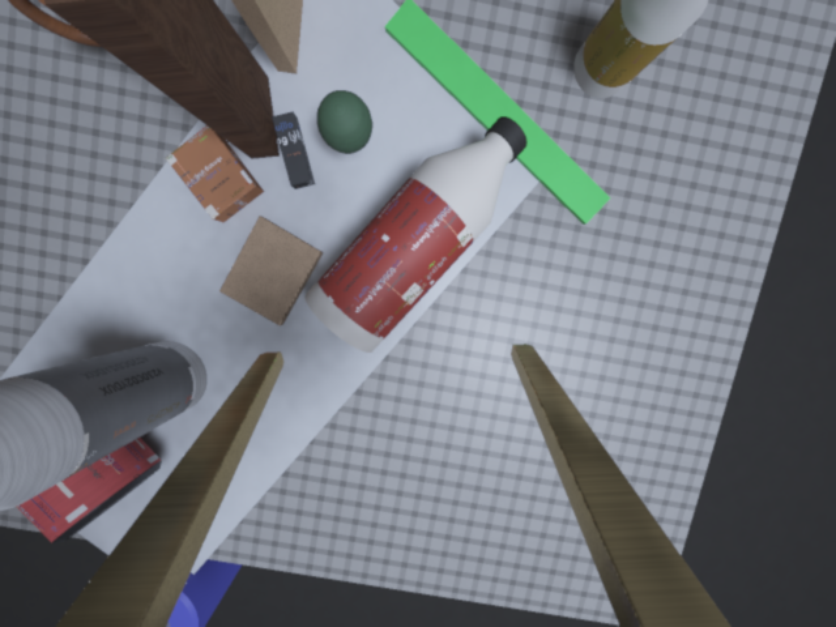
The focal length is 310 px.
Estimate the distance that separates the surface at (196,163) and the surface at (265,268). 0.096 meters
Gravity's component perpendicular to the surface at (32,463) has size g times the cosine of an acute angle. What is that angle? 60°
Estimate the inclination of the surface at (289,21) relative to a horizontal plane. 90°
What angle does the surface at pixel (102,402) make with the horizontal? 90°
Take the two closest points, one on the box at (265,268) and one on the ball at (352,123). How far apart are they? 0.077 meters
